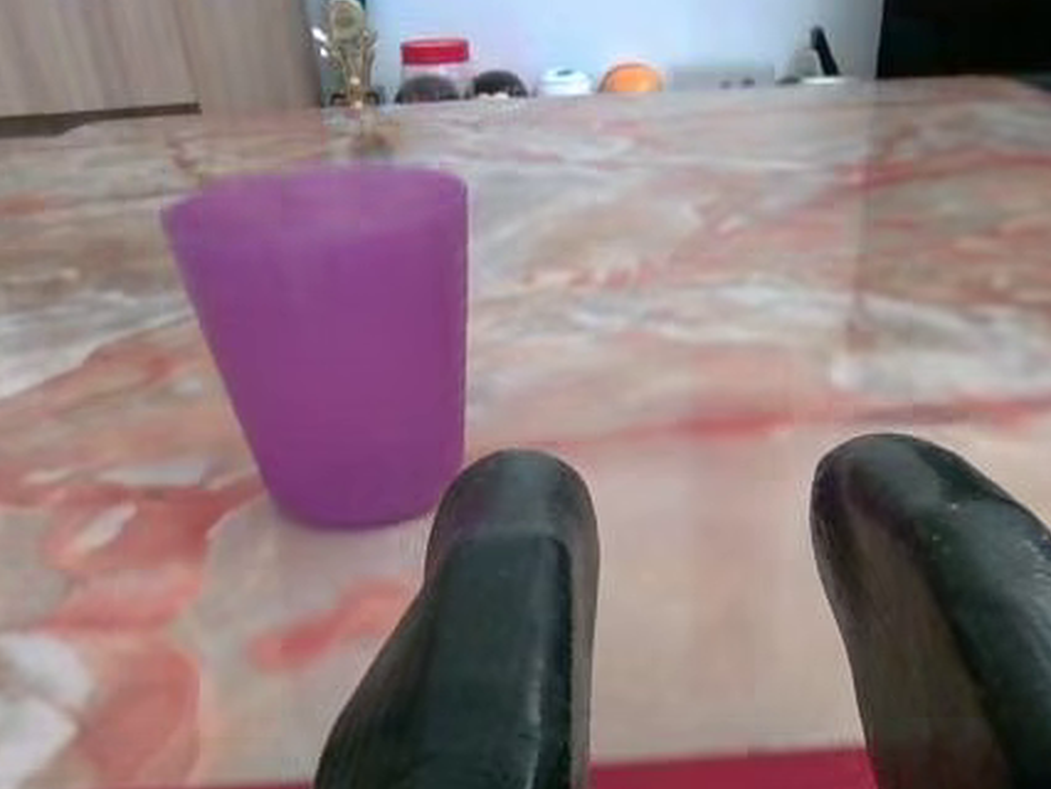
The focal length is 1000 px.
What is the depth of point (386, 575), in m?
0.26
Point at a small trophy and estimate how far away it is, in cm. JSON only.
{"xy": [358, 50], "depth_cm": 150.7}
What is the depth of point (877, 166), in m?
0.64
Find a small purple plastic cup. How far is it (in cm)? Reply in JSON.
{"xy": [326, 272], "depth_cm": 22.7}
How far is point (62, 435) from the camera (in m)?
0.34
